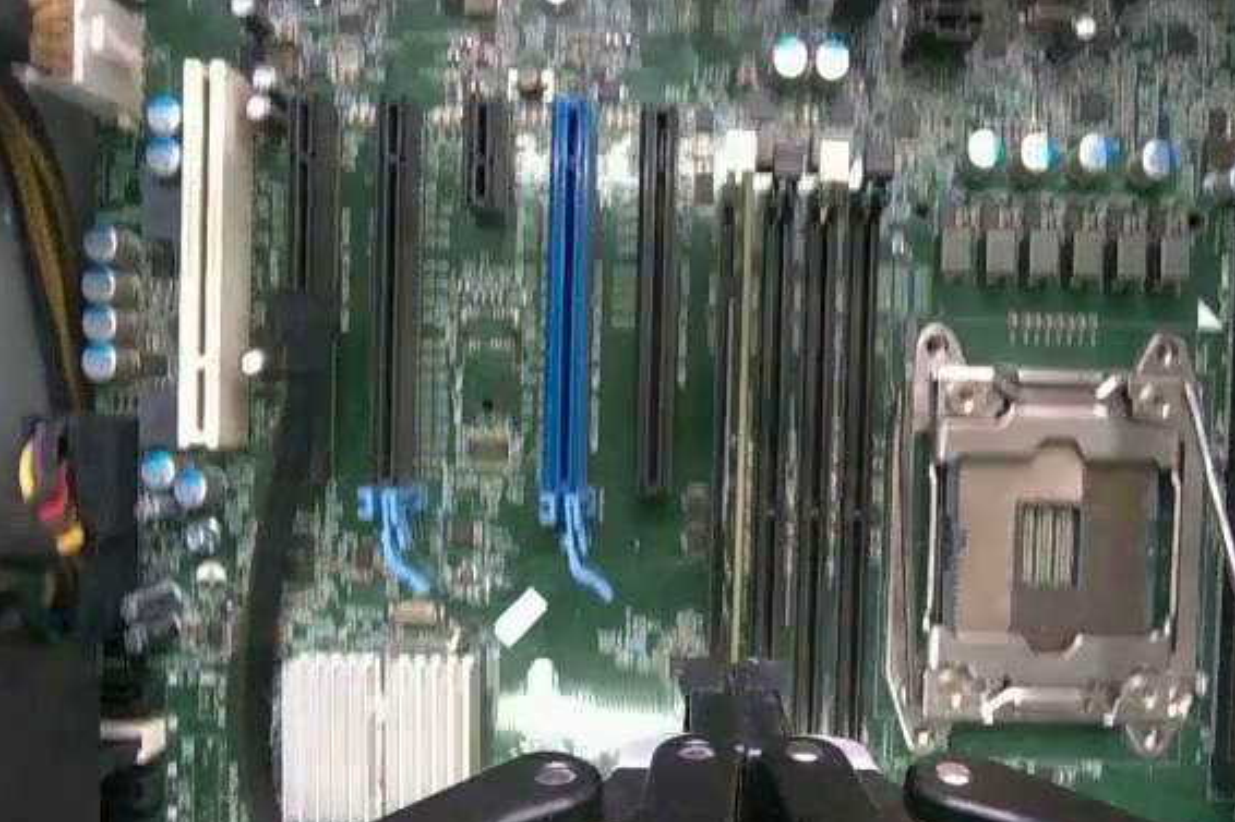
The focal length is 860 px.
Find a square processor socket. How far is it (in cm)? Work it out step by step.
Pixel: (1057, 513)
Edges: (1046, 720), (1059, 370)
Size in the image = √((1059 − 1046)² + (720 − 370)²) = 350 px
Real size ≈ 8.4 cm
Depth = focal length × real size / size in the image = 860 × 8.4 / 350 = 20.6 cm
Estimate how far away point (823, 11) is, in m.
0.205
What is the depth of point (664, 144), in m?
0.200
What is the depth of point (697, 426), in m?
0.206
